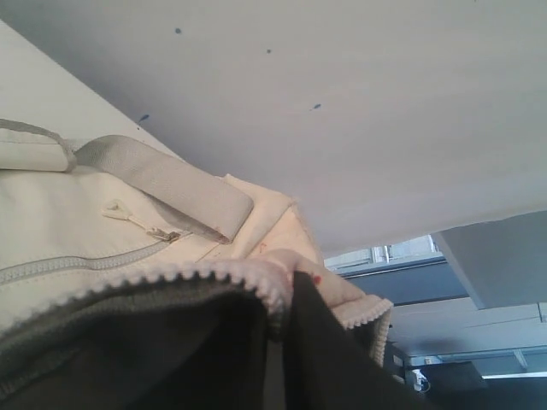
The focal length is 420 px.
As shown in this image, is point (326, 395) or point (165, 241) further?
point (165, 241)

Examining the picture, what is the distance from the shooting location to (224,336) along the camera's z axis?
0.08m

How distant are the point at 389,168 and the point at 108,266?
0.41 metres

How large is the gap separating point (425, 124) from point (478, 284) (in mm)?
1349

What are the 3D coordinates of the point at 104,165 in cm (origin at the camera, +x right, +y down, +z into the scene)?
(-12.6, -1.6, 31.7)

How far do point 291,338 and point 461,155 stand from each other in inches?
20.68

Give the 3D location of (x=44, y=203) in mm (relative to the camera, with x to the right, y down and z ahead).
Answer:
(-145, 11, 270)

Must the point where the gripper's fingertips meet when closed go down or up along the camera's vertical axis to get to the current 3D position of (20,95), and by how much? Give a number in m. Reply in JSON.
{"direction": "up", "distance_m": 0.101}

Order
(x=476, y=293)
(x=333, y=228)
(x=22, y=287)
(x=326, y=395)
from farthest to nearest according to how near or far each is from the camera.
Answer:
(x=476, y=293), (x=333, y=228), (x=22, y=287), (x=326, y=395)

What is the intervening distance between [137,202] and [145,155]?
3.7 centimetres

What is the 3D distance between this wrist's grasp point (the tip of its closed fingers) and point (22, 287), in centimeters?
17.0

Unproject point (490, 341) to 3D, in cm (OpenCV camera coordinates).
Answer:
(119.3, 84.8, 232.8)

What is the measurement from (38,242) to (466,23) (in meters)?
0.38

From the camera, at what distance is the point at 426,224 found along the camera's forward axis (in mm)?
705

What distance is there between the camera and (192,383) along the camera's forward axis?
0.07m

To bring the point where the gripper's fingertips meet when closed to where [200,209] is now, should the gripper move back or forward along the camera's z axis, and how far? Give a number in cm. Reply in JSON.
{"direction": "forward", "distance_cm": 17.3}

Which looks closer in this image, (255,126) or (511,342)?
(255,126)

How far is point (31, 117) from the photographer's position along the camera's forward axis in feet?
1.07

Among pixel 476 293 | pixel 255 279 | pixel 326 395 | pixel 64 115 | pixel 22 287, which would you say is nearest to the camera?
pixel 326 395

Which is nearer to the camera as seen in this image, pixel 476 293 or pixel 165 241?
pixel 165 241

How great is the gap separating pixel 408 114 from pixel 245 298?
435 mm

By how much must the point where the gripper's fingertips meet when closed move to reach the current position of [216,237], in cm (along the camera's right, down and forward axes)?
(-4.0, 0.3, 17.2)

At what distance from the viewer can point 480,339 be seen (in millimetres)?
2323

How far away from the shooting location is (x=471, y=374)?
2.66 meters

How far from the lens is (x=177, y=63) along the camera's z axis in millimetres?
423

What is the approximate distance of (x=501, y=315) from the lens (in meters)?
1.92

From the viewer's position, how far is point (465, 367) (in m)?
2.67
